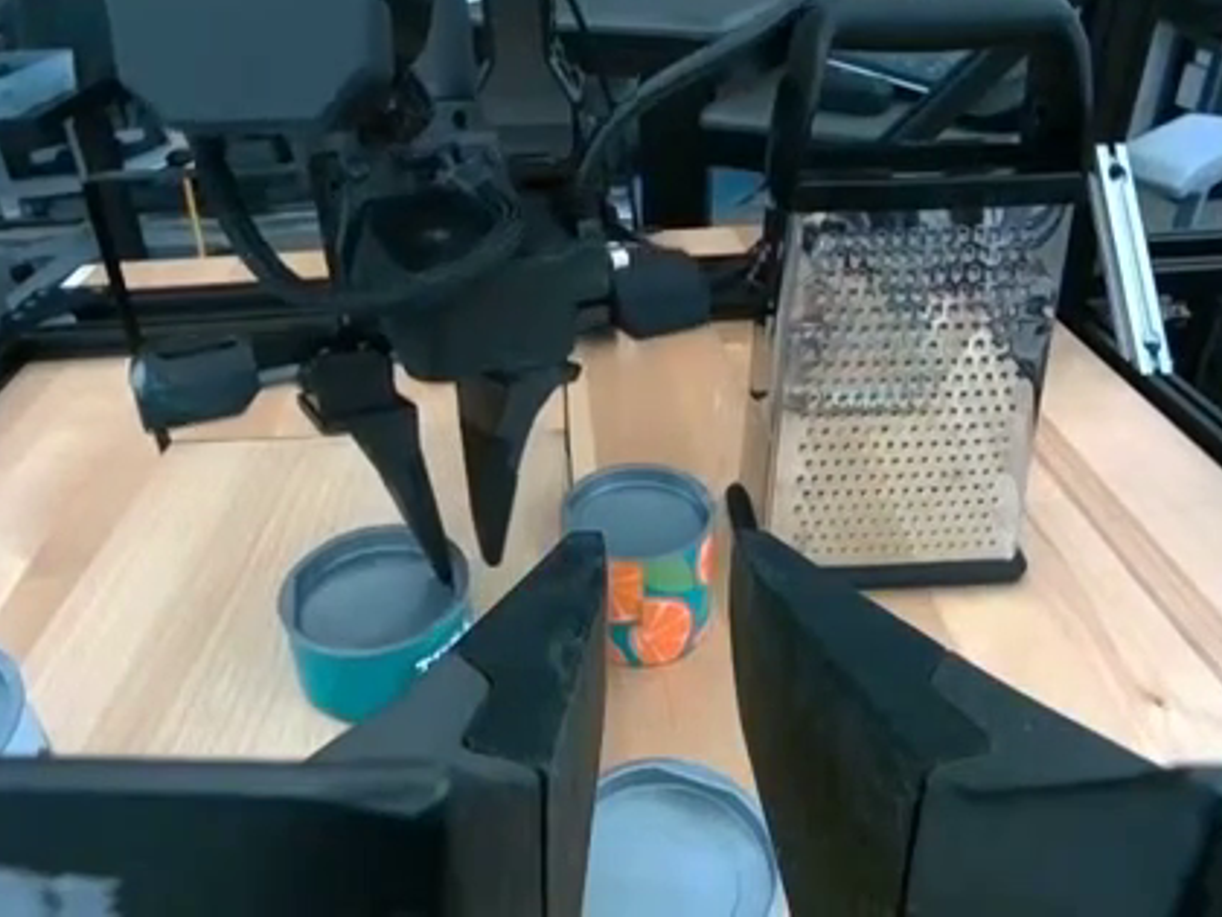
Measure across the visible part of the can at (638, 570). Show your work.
Actual size ≈ 8.3 cm
Endpoints: (638, 467), (638, 665)
Size in the image = 665 - 467 = 198 px
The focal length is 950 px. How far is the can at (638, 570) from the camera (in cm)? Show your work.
Distance from the camera = focal length × actual size / size in the image = 950 × 8.3 / 198 = 39.8 cm
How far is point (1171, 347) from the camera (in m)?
0.699
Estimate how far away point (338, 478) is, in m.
0.430
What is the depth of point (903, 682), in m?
0.070
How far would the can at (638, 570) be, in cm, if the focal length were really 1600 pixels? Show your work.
Distance from the camera = focal length × actual size / size in the image = 1600 × 8.3 / 198 = 67.1 cm
